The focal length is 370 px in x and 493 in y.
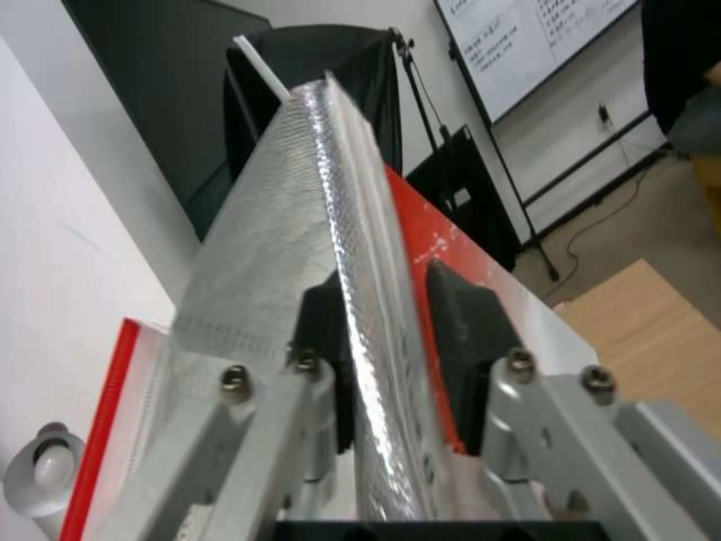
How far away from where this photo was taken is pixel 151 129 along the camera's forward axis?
73.0 centimetres

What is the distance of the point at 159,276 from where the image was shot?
869mm

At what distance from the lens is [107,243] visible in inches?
33.85

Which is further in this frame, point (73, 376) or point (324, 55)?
point (324, 55)

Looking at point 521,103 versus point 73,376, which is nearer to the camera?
point 73,376

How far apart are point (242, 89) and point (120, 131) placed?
14.11 inches

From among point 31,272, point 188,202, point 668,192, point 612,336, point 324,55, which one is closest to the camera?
point 612,336

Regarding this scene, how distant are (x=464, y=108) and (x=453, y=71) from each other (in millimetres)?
192

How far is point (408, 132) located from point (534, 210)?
3.149ft

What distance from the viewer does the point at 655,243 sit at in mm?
1793

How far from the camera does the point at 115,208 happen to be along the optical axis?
2.763ft

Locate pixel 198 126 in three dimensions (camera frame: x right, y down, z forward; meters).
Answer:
(-0.400, -0.265, 0.878)

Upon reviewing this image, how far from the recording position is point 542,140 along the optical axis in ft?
7.912

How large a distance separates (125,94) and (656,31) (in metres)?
1.573

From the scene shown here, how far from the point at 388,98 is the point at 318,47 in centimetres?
25.8

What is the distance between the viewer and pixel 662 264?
1.663 m

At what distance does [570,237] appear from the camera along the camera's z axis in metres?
2.374

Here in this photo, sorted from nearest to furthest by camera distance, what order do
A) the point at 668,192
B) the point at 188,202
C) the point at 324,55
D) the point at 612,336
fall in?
the point at 612,336 → the point at 188,202 → the point at 324,55 → the point at 668,192

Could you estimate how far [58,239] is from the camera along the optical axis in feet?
2.884

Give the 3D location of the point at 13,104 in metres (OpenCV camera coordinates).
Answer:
(-0.784, -0.282, 0.807)

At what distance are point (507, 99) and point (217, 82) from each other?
5.682 feet

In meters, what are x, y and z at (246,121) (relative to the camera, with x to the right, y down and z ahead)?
(-0.361, -0.351, 1.124)
